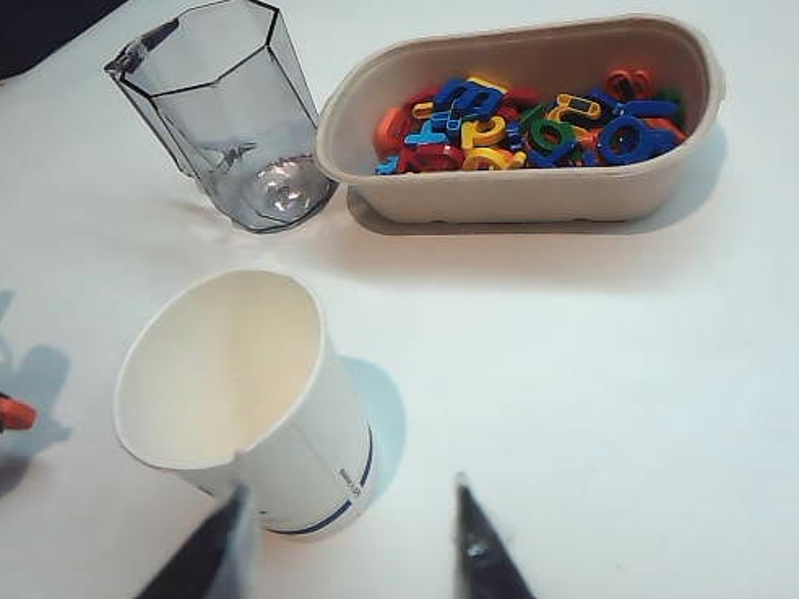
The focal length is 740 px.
At its longest, the white paper cup at column 234, row 392 measures roughly 94 mm.
The white paper cup at column 234, row 392 appears at a camera distance of 280 mm.
